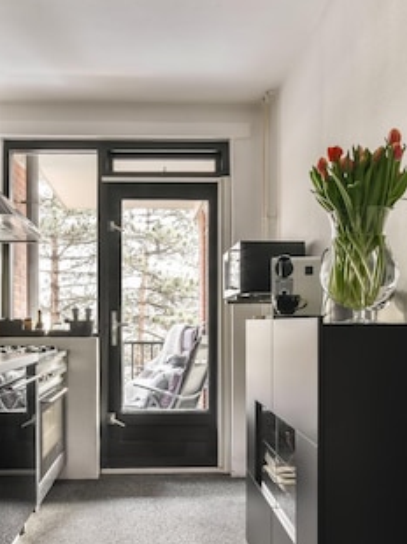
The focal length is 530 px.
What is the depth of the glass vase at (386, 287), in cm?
159.5
